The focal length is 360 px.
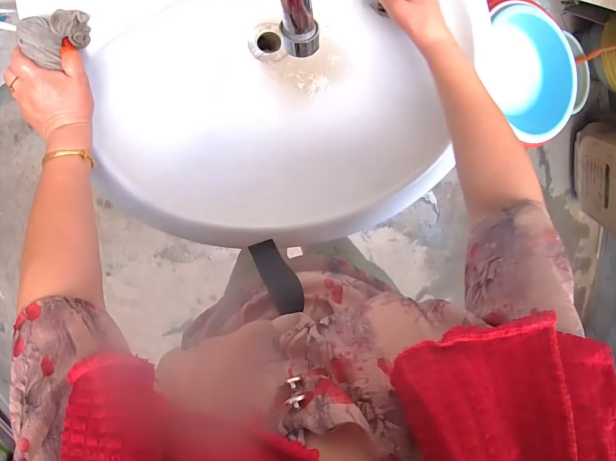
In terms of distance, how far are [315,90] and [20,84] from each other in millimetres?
384

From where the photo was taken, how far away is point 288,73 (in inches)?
19.30

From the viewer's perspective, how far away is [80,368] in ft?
0.537

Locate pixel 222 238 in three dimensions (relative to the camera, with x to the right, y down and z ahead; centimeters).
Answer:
(-10.3, 1.0, 42.8)

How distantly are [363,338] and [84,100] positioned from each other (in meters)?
0.353

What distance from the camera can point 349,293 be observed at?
0.360 meters

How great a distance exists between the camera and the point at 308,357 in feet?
0.846

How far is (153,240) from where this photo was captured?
1224mm

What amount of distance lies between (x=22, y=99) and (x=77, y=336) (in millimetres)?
272

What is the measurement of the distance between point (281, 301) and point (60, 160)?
0.256 metres

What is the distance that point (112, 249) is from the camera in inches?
46.81

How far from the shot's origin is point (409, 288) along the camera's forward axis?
1.497 metres

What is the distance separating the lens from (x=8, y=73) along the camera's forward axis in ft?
0.871

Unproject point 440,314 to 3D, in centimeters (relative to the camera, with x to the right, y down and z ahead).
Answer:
(12.0, 7.0, 29.9)

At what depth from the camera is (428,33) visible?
340 mm

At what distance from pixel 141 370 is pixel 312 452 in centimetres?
10.6

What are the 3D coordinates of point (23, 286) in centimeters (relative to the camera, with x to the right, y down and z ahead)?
(-22.4, 4.2, 22.0)
